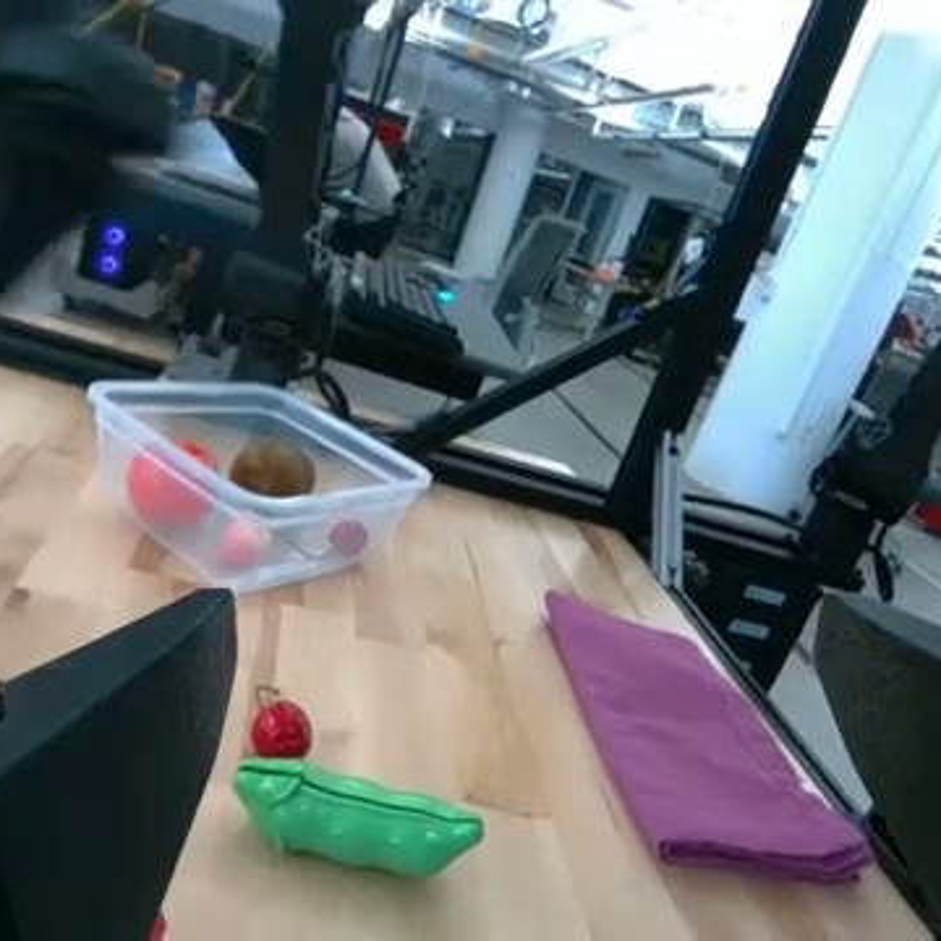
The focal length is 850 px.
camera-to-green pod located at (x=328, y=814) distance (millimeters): 315
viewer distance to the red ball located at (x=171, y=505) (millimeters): 496
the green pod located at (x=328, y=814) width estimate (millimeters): 31
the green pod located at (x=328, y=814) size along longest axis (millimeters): 88
